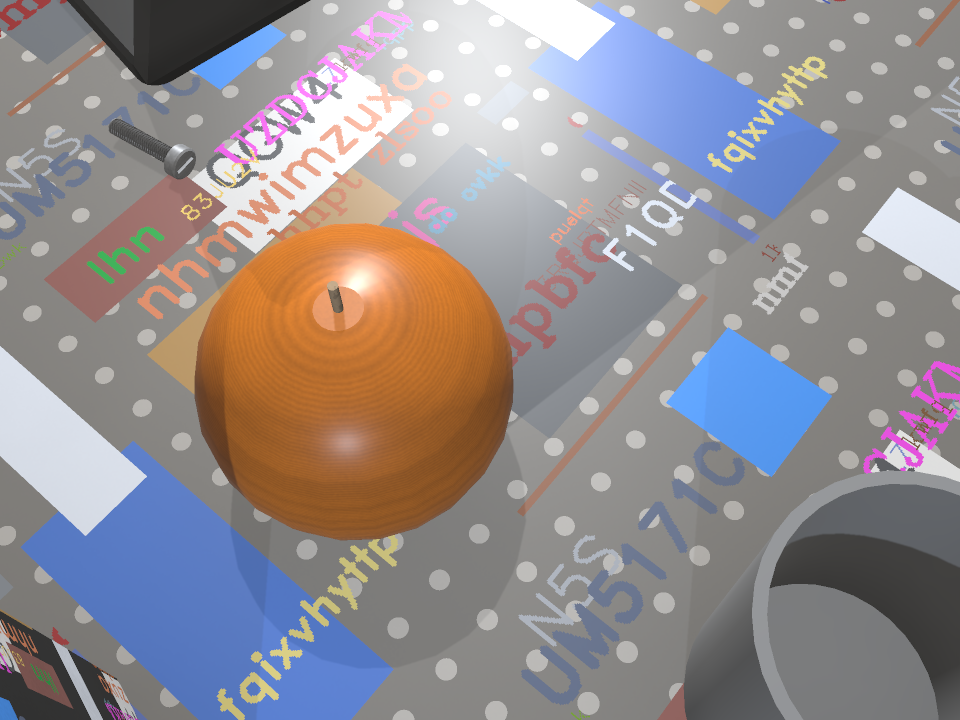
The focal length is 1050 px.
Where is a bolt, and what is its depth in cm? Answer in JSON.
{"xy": [171, 156], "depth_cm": 34.9}
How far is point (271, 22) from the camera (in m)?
0.388
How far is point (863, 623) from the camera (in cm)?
28.3
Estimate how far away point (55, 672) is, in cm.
22.5
